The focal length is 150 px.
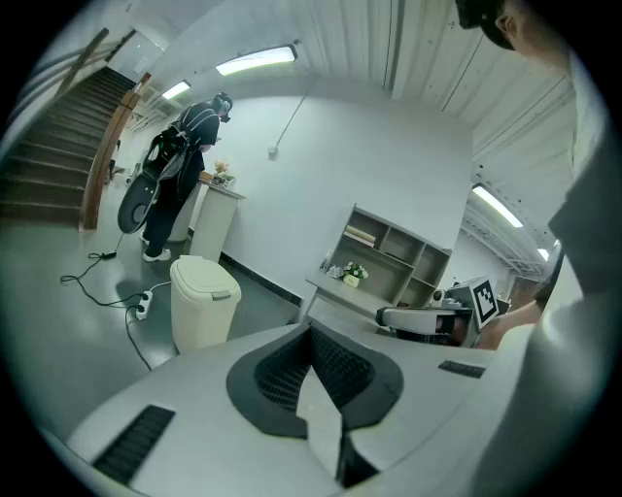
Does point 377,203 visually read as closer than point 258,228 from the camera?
Yes

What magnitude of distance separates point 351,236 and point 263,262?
3.074 ft

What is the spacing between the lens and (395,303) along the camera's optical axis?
1.111 meters

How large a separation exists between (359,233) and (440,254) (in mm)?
817

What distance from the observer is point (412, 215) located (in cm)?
117.7

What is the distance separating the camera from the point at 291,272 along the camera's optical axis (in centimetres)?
143.9

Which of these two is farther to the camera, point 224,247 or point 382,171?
point 224,247

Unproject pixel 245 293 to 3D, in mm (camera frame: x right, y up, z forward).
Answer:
(-611, -423, 1250)

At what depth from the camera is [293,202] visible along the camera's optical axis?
1.424 m

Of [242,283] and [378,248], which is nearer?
[378,248]

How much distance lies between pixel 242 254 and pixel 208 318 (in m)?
1.243

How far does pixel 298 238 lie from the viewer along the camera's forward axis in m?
1.415

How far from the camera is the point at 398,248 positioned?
1.181 metres

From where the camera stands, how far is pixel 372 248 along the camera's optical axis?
3.641 ft

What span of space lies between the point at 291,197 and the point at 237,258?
92.2 centimetres

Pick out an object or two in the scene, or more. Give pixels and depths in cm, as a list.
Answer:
- bin (202, 301): 38.6 cm

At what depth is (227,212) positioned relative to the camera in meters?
1.223

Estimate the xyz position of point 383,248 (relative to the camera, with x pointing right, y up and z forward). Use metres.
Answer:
(0.624, -0.011, 1.207)
